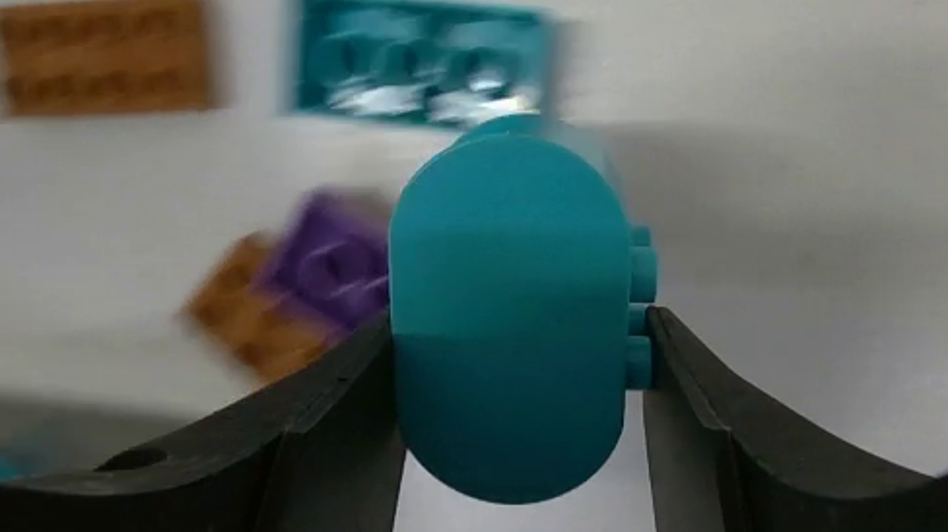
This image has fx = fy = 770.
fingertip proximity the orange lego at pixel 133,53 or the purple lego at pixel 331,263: The purple lego
